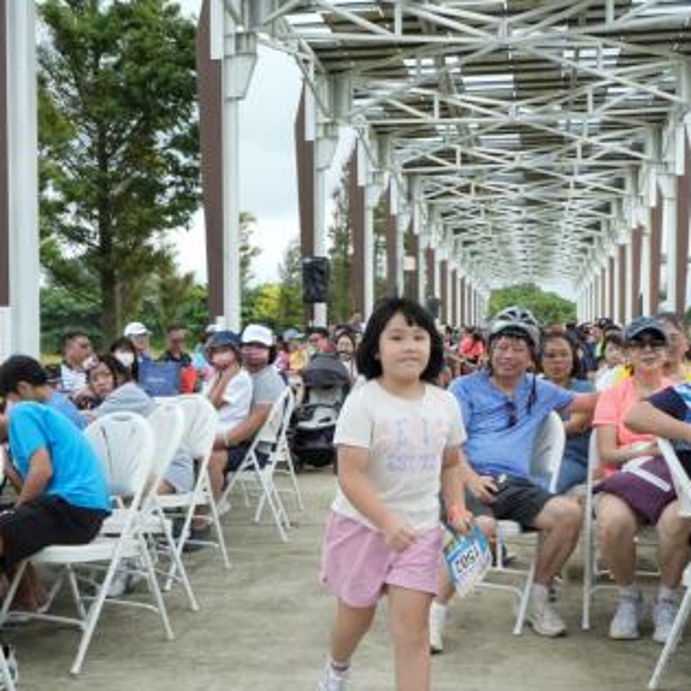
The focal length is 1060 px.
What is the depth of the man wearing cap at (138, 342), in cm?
1000.0
